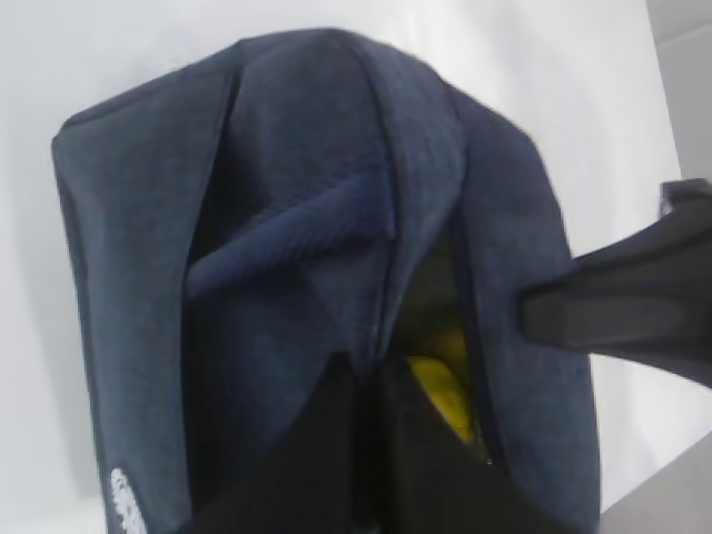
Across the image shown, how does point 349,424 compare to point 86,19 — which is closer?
point 349,424

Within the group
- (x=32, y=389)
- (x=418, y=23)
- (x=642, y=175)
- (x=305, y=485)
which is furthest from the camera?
(x=642, y=175)

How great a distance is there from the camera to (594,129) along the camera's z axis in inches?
22.33

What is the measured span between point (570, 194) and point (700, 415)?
0.338 meters

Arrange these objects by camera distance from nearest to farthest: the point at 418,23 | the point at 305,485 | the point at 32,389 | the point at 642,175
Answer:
the point at 305,485 → the point at 32,389 → the point at 418,23 → the point at 642,175

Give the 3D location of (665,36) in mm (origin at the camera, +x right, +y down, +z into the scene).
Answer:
(381, -262, 679)

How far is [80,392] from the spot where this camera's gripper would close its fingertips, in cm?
21.2

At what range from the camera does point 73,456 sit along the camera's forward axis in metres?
0.271

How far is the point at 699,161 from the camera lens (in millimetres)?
679

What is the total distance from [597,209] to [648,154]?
4.77 inches

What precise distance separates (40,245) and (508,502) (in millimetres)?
271

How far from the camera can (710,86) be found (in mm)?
691

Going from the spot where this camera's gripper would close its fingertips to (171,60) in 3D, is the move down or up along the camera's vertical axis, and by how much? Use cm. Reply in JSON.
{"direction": "up", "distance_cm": 14.1}

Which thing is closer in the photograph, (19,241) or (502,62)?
(19,241)

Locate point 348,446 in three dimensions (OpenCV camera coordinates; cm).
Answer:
(-0.1, 3.0, 8.2)

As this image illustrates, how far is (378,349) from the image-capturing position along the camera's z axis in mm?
112

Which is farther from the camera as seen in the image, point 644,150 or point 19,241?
point 644,150

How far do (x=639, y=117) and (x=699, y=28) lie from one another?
0.638 ft

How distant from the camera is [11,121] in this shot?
0.271 meters

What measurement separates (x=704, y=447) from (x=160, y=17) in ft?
2.303

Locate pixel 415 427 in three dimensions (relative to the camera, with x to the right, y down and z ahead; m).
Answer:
(0.009, 0.028, 0.086)

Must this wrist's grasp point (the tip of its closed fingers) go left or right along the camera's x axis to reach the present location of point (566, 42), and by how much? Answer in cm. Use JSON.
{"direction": "right", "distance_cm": 20.9}

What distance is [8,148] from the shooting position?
0.269 meters

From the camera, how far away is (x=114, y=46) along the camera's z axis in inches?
11.89

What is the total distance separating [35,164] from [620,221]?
1.740 ft

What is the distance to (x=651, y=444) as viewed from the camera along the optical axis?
1.928 feet

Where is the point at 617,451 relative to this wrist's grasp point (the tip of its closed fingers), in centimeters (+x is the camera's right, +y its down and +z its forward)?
(26.1, 17.2, 43.6)
